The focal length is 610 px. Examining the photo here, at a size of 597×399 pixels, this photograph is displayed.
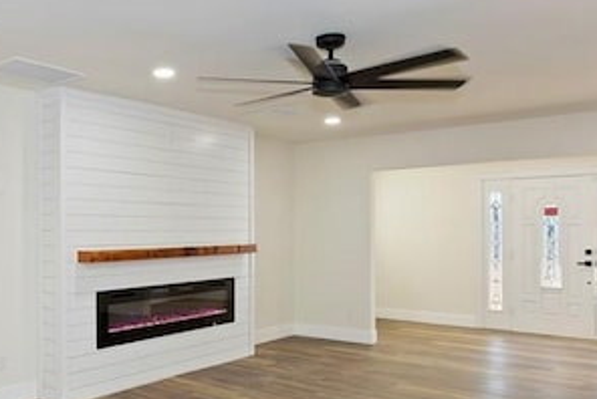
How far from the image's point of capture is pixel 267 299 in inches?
311

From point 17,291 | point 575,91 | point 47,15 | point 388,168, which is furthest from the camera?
point 388,168

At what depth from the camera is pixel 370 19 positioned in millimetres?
3547

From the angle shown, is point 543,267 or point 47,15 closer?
point 47,15

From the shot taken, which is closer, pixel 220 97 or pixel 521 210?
pixel 220 97

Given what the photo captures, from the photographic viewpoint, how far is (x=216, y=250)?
6.29 metres

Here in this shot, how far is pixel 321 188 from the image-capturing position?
8339 mm

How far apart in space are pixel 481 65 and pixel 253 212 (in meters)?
3.22

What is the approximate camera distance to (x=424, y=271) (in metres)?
9.85

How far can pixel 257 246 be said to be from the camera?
7383 mm

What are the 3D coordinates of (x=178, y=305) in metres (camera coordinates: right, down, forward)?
(-1.22, 1.07, 6.00)

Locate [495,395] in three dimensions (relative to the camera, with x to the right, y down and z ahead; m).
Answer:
(1.62, 1.70, 5.66)

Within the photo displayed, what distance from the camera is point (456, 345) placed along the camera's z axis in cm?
796

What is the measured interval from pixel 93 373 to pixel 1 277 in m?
1.14

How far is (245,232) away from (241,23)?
3.77m

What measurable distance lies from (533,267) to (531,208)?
31.5 inches

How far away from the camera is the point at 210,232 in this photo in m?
6.42

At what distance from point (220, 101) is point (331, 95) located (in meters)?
1.91

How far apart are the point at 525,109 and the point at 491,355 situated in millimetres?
2772

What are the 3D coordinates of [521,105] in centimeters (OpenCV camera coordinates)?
(198, -86, 629)

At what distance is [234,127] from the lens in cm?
677

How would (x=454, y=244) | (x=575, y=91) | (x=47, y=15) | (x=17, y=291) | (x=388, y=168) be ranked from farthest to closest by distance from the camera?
(x=454, y=244) → (x=388, y=168) → (x=575, y=91) → (x=17, y=291) → (x=47, y=15)
